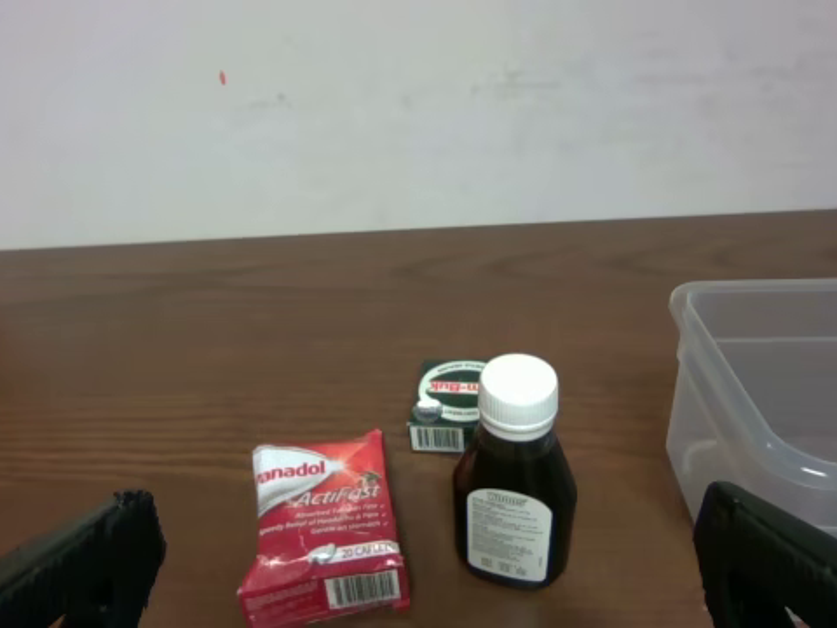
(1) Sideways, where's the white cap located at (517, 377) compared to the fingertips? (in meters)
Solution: right 0.039 meters
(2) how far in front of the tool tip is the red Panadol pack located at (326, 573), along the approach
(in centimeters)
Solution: 9.4 centimeters
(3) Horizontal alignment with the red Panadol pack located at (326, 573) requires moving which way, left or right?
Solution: left
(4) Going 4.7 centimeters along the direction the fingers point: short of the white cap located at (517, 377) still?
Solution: yes
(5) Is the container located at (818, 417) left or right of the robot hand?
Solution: right
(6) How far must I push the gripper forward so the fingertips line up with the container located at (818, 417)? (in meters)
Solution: 0.194 meters
